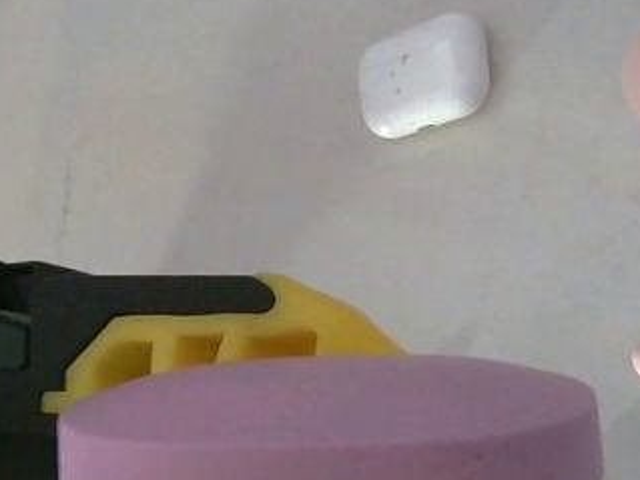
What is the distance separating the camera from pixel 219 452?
0.222 ft

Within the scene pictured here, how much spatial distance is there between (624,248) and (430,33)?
119 millimetres

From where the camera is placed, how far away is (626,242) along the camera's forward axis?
1.003 ft

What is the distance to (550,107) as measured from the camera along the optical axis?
330mm

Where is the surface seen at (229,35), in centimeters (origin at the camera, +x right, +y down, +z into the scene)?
(-5.2, -11.5, 45.2)

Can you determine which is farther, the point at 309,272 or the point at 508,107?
the point at 309,272

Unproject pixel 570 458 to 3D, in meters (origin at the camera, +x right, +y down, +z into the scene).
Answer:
(0.022, 0.020, 0.071)

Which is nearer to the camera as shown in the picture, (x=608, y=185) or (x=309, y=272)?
(x=608, y=185)

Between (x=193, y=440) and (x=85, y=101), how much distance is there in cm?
50.4

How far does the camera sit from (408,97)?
1.142 feet

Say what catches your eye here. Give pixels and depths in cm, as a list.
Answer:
- white case (424, 75): 34.4 cm
- case lid (328, 438): 6.8 cm

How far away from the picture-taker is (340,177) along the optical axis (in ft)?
1.287

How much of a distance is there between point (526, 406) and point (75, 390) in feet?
0.234

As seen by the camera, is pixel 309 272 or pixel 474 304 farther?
pixel 309 272

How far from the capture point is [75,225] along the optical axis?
0.529 meters

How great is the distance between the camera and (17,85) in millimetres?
596

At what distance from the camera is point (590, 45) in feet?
1.061

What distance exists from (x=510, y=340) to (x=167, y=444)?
275 mm
